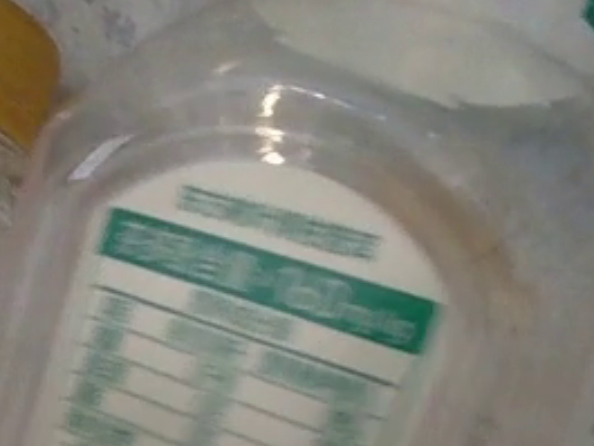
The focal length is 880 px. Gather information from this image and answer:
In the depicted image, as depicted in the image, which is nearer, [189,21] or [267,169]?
[267,169]

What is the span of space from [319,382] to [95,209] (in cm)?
2.4

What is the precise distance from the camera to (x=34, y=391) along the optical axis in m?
0.073

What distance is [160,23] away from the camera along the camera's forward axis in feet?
0.475

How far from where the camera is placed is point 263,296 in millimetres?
70

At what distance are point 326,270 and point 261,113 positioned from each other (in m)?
0.017

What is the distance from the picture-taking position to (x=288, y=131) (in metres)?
0.077

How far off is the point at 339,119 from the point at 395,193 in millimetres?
10

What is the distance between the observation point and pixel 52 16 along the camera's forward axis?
0.492 feet

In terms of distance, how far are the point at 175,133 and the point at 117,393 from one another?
23mm

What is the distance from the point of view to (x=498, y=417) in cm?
12.1

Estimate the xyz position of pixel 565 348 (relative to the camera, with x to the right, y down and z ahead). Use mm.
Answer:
(35, 17, 121)

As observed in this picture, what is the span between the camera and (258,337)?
0.069 meters

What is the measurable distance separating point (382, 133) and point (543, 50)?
2.3cm

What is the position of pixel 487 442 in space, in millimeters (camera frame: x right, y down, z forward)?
(25, 30, 120)

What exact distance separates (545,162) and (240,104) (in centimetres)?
6.0

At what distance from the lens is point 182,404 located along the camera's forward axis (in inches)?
2.73

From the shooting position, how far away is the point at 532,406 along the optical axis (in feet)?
0.394

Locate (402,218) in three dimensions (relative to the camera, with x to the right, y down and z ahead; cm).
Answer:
(0.8, 0.0, 7.2)
